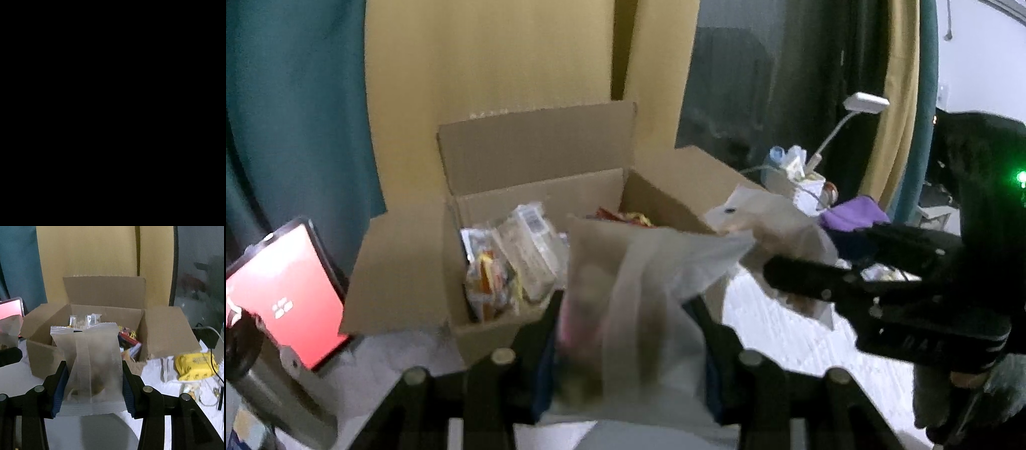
I need to know which is nearer the camera, the point at 186,316 or the point at 17,394.
Answer: point at 17,394
How much is the distance from the point at 81,362 to the yellow packet near 196,364? Measure in mm. Just the number.
Answer: 320
Could you estimate how far the yellow packet near 196,364 is from the camera? Measure in mm. Just the number.
Answer: 297
Which is closer to where the photo was taken from, the point at 127,230 or the point at 81,362?
Answer: point at 81,362
I want to know how far the point at 69,361 is from the camera. Measure in mm. Just the number.
Answer: 108
i need the depth for the point at 76,231
Measure in mm. Just the number.
Answer: 275
Tell me how far it is between the point at 107,259 and the point at 69,361. Measure in mm. Just the number.
Answer: 329
Checking: how far is the point at 107,259 from my camera right now? Measure in mm. Just the number.
Answer: 329
